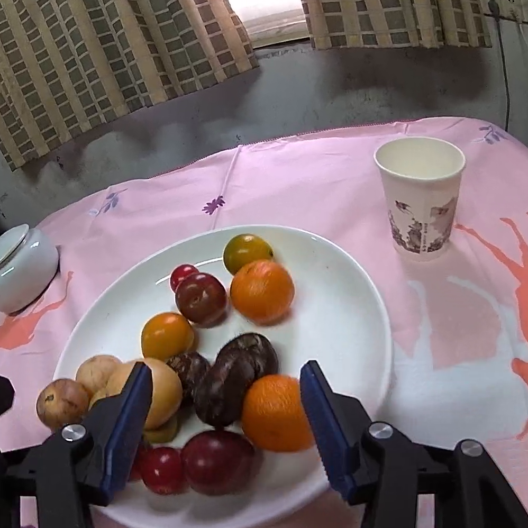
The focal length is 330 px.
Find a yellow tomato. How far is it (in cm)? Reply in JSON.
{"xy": [166, 335], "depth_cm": 22.8}
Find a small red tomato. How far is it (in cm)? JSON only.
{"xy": [164, 470], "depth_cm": 15.7}
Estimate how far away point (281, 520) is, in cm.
14.6
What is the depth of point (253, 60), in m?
0.693
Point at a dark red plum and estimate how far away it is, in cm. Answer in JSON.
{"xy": [219, 463], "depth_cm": 14.6}
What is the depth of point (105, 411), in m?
0.088
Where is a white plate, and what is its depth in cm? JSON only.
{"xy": [344, 280], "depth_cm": 22.3}
